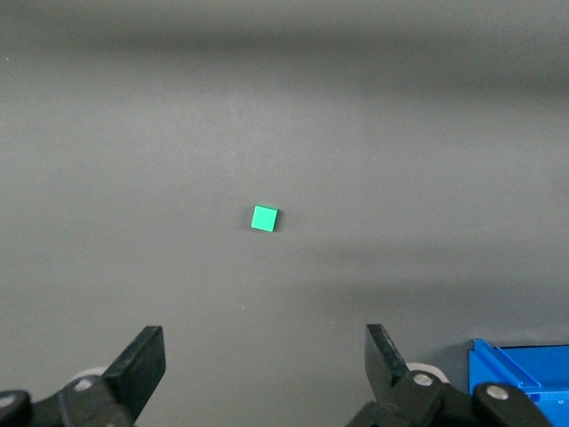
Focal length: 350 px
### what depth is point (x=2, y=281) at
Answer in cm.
It's roughly 62.2cm from the lens.

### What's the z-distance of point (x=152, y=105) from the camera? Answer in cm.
Approximately 57.0cm.

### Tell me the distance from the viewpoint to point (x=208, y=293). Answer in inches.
23.9in.

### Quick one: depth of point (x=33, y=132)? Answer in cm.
Roughly 58.4cm.

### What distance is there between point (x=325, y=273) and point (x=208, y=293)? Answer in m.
I get 0.209m.

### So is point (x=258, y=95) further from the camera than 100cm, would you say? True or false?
False

